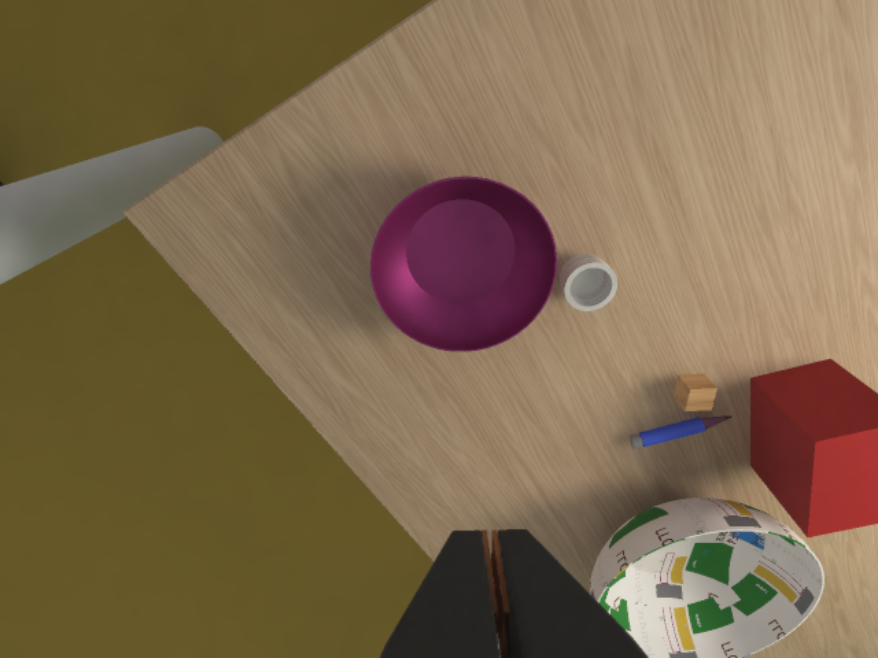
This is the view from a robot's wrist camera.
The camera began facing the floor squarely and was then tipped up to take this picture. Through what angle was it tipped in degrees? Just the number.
28
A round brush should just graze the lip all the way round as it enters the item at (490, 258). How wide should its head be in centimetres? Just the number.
14.1
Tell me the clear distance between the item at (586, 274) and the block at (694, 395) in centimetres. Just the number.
13.0
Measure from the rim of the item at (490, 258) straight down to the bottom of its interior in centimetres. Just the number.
4.0
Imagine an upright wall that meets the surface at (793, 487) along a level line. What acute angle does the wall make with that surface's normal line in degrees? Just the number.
90
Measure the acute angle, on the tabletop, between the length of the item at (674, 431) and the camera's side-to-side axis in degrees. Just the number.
19
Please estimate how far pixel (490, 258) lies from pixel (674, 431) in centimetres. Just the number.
26.8
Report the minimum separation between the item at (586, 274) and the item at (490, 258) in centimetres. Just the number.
2.1
